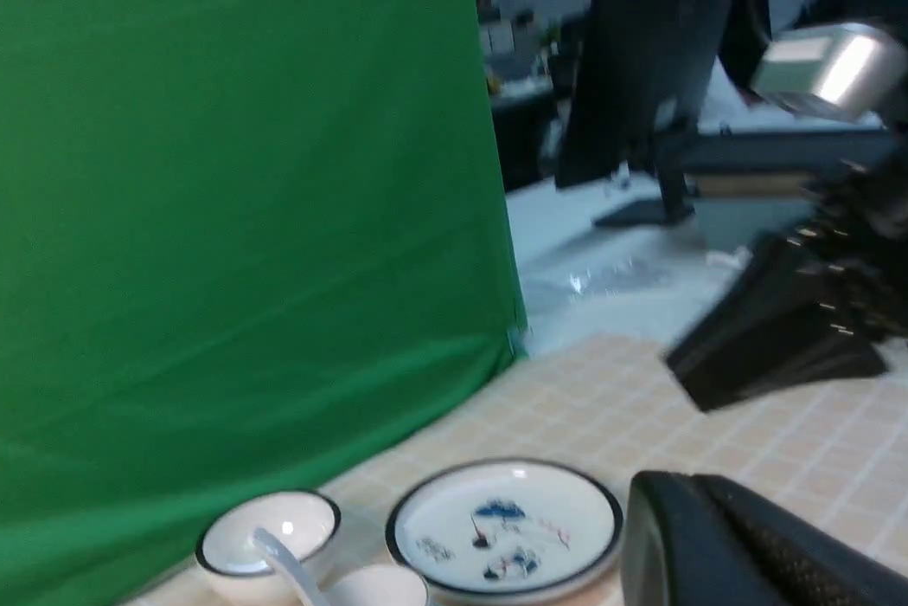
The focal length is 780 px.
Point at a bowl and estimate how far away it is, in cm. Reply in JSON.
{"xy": [297, 516], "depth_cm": 64.4}
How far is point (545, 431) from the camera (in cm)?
81.5
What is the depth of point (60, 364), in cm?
61.1
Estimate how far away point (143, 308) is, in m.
0.651
